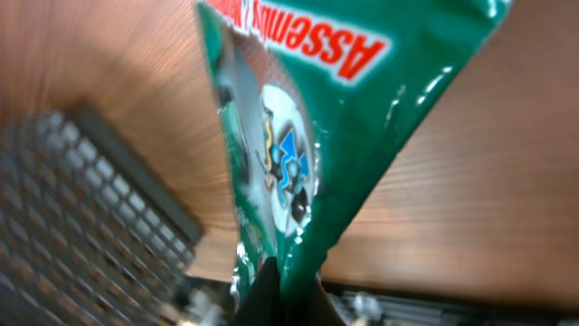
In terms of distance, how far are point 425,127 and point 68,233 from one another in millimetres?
456

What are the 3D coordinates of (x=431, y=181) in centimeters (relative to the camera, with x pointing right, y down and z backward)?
(12.4, 1.7, -24.9)

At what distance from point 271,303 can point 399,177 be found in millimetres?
226

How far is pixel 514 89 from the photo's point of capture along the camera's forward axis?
0.590ft

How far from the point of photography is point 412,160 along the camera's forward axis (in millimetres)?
246

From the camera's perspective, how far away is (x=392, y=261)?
340 mm

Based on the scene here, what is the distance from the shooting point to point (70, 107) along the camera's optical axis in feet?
1.647

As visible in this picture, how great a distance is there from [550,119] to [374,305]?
0.290 metres

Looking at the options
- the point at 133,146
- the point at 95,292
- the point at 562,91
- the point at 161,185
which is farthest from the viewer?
the point at 161,185

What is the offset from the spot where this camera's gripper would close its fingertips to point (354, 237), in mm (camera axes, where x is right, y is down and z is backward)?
(80, 55, -252)

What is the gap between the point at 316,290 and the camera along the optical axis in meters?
0.069

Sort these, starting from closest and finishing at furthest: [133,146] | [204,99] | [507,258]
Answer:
[507,258] → [204,99] → [133,146]

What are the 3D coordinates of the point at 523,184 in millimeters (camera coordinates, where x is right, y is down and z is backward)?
(173, 16, -213)

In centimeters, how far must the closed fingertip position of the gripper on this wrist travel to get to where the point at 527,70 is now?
18.4

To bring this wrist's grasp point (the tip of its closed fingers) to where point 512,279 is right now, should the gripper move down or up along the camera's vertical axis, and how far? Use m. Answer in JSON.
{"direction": "down", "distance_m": 0.075}

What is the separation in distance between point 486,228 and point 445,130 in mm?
103

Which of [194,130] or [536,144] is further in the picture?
[194,130]

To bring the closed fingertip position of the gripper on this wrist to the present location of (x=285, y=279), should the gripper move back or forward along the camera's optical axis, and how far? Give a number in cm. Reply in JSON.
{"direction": "back", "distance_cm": 2.2}

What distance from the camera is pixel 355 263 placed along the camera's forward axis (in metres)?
0.377

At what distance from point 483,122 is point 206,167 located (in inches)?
12.75

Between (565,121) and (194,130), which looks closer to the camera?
(565,121)

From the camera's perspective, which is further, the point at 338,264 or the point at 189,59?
the point at 338,264

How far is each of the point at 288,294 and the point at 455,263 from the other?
11.37 inches

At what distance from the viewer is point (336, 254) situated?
389 millimetres

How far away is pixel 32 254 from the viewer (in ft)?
1.189

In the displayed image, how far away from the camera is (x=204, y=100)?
0.324m

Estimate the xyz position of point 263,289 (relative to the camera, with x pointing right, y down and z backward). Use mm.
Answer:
(-5, 30, -69)
